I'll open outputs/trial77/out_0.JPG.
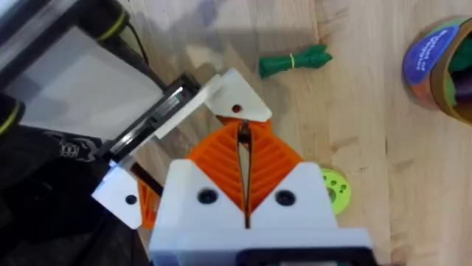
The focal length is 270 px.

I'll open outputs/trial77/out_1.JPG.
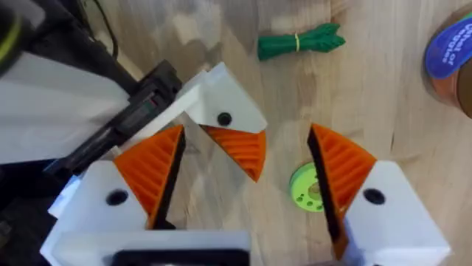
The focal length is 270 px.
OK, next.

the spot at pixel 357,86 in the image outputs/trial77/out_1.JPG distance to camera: 0.358 m
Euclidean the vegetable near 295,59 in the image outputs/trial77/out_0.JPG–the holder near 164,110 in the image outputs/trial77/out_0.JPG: 0.222 m
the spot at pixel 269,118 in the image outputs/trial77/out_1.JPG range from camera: 0.376 m
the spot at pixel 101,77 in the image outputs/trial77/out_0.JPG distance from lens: 0.149 m
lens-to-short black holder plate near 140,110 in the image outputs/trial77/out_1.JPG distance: 0.164 m
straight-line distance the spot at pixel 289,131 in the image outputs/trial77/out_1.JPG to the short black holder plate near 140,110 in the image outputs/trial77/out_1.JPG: 0.259 m
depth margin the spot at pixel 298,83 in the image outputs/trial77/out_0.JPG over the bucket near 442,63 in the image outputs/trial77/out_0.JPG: 0.092 m
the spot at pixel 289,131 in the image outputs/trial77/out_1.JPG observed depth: 0.386 m
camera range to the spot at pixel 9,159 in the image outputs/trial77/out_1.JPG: 0.130 m
